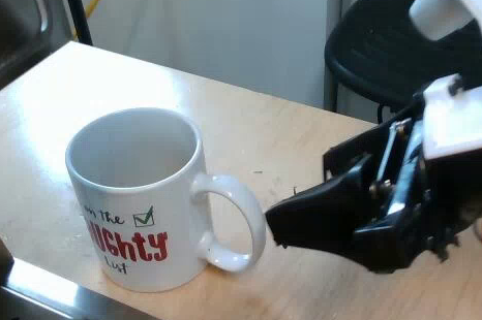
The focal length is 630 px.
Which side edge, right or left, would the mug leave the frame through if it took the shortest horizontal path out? Left
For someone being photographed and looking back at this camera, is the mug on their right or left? Right
